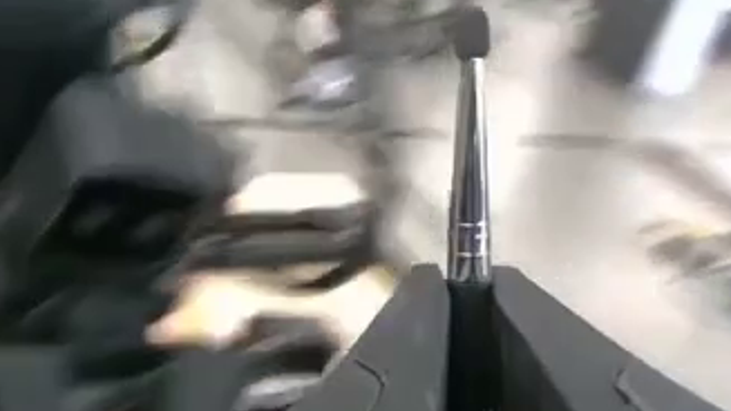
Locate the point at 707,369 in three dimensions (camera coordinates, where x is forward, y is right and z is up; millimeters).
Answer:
(2410, 1149, -550)

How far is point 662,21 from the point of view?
12.757ft

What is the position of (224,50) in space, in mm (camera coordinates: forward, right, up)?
(3539, -685, 762)

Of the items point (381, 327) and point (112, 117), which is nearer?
point (381, 327)

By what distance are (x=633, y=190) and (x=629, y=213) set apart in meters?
0.310

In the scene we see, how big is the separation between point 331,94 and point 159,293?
320.3 centimetres

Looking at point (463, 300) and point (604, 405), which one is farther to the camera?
point (463, 300)

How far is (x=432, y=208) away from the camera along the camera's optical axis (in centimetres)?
293.9

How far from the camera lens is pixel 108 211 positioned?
0.664ft

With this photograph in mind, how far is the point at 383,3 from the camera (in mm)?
4440

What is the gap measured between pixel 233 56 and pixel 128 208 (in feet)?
11.214

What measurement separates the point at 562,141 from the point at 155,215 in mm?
4066

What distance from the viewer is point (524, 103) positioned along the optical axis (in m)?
4.308

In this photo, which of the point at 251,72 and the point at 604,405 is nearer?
the point at 604,405

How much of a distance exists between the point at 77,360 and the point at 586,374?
6.96 inches

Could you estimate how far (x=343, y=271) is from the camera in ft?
2.295

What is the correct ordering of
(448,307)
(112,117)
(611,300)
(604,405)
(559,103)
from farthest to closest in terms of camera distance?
1. (559,103)
2. (611,300)
3. (112,117)
4. (448,307)
5. (604,405)

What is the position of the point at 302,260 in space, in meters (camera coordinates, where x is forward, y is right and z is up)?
(0.691, -0.058, -0.051)

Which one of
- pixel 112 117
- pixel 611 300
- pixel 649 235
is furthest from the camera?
pixel 649 235

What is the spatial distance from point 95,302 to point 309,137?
286.5 centimetres

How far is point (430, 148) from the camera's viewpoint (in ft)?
11.096

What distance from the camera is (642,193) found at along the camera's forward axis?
3673 mm

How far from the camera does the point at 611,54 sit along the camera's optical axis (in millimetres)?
4145
